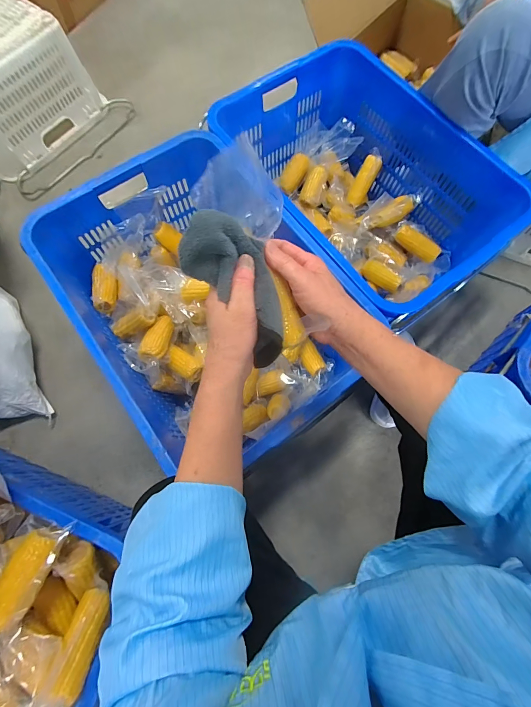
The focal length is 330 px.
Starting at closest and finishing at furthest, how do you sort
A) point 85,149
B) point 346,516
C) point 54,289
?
point 54,289
point 346,516
point 85,149

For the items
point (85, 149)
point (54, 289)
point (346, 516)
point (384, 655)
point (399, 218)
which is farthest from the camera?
point (85, 149)

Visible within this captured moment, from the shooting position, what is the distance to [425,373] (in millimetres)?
309

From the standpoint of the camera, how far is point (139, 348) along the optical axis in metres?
0.642

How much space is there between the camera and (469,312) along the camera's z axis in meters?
0.877

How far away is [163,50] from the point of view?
1108 mm

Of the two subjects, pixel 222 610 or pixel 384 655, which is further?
pixel 222 610

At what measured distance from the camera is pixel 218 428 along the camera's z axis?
30.9 centimetres

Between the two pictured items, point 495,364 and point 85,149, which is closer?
point 495,364

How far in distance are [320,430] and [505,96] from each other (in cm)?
75.2

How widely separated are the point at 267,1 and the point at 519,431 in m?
1.677

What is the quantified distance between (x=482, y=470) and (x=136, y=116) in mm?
1290

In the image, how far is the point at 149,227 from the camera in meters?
0.752

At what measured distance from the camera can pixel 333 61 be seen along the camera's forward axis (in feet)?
2.450

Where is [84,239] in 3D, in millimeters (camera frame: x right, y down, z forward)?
(-384, -243, 694)

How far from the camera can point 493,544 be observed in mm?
303

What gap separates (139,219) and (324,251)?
42.0cm

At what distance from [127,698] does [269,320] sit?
288 millimetres

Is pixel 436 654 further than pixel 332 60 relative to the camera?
No

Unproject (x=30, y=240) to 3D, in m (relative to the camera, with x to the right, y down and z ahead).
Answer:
(-0.418, -0.201, 0.581)

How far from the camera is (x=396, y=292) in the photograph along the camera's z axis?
2.550 feet

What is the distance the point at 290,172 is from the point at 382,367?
2.453 ft

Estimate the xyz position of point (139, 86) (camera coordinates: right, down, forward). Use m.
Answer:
(-0.412, -0.876, 1.072)
